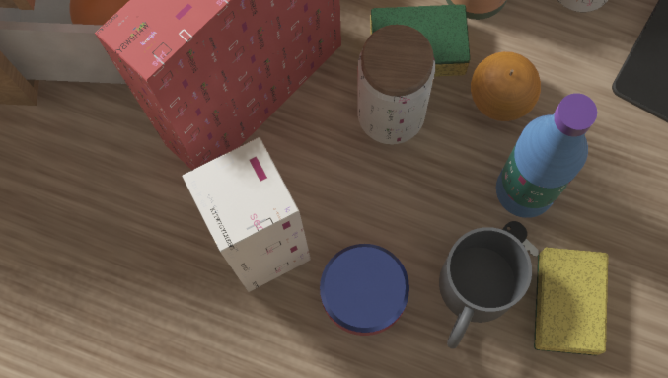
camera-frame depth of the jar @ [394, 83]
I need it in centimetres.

about 82.8 cm

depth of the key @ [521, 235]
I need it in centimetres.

about 93.9 cm

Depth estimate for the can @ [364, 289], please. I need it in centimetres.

about 89.7 cm

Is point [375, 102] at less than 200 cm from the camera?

yes

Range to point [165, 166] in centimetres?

about 96.9 cm

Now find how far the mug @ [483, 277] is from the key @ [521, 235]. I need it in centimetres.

about 5.8 cm

